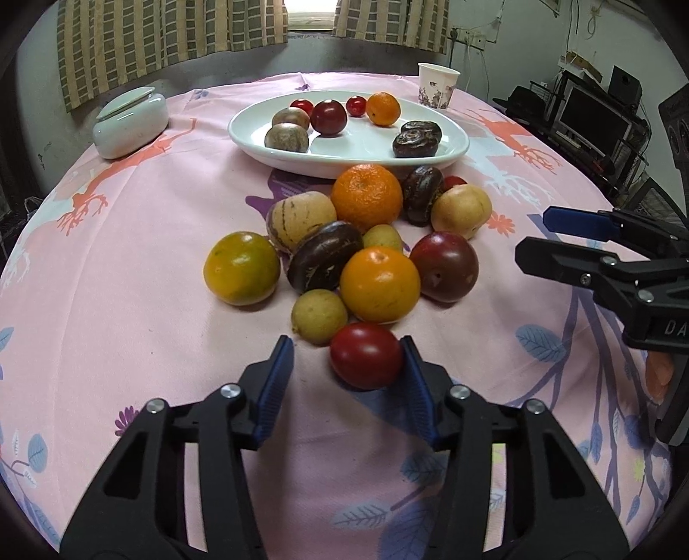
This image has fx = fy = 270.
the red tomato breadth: 0.03 m
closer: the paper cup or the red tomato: the red tomato
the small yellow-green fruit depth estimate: 0.12 m
